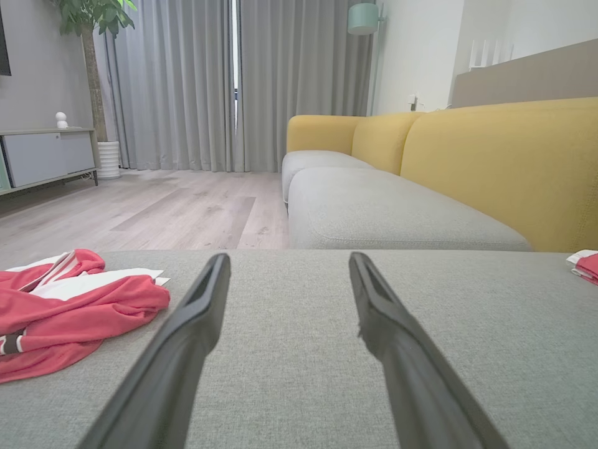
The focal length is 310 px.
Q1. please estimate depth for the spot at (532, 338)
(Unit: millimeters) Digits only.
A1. 295

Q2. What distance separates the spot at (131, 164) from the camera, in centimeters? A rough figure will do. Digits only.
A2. 374

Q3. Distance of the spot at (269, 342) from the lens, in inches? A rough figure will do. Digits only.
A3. 11

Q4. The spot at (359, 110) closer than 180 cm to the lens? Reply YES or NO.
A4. NO.

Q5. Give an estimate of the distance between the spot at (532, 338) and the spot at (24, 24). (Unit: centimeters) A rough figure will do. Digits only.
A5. 350

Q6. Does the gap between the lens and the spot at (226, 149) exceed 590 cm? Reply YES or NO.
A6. NO.

